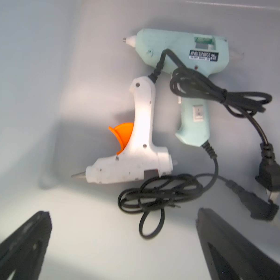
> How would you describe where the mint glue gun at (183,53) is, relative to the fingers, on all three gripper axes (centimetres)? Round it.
6 right; 9 up; 12 forward
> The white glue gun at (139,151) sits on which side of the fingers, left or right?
right
